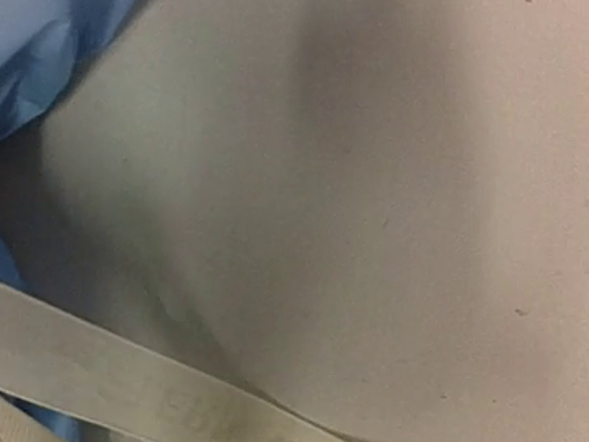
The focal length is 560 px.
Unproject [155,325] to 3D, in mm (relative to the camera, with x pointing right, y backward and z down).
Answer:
(-40, -155, 30)

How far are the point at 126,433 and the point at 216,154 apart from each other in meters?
0.08

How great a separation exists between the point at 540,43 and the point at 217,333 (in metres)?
0.13

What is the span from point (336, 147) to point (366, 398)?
6.9cm

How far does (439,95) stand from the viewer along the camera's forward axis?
5.98 inches

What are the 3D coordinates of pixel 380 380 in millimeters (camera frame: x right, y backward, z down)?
(24, -147, 43)

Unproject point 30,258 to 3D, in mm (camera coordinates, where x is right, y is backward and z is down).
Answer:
(-82, -162, 11)

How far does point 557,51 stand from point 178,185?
11.8 centimetres

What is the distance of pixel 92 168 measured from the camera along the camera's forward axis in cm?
16.2

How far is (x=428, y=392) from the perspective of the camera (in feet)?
0.48

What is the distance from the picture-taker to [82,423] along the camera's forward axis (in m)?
0.15

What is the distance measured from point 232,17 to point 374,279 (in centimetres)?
8.7

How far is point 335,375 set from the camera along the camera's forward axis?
149 mm

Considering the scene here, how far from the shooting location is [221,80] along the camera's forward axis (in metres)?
0.16

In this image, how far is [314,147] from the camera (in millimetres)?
154

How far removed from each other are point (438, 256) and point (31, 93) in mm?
124

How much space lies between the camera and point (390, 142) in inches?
6.00

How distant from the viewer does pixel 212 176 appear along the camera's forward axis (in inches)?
6.18
